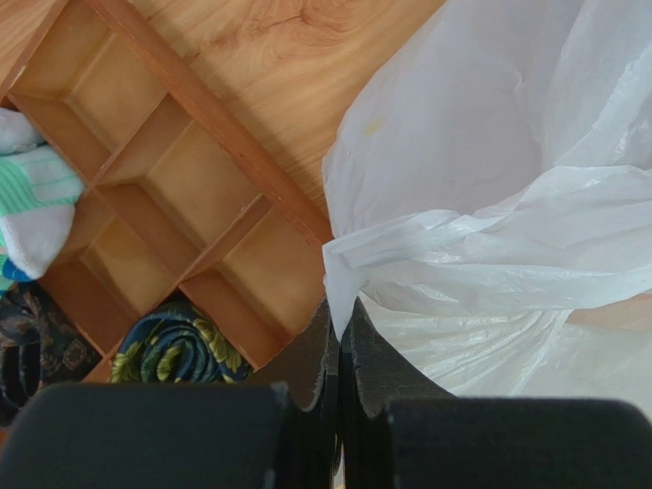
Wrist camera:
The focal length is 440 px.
Checking: how far is the surface at [263, 34] from the surface at [504, 94]?
Roughly 15.9 centimeters in a straight line.

Checking: how far is the surface at [385, 37] from the surface at [168, 345]?
Roughly 24.3 centimeters in a straight line.

Checking: how far is the surface at [103, 304] from the surface at [509, 404]?
Roughly 36.0 centimeters in a straight line.

What depth does the camera see the surface at [504, 94] at?
Around 25.1 centimeters.

Going by depth from the camera, is the surface at [263, 34] the nearer one relative to the surface at [509, 404]? (yes/no)
no

The surface at [103, 304] and the surface at [45, 26]: which one is nearer to the camera?
the surface at [45, 26]

How far off is the surface at [385, 37] from whoever took this picture?
Approximately 27.4 centimeters.

In this picture, how far from the camera is the surface at [168, 345]?
29.6 centimeters, roughly.

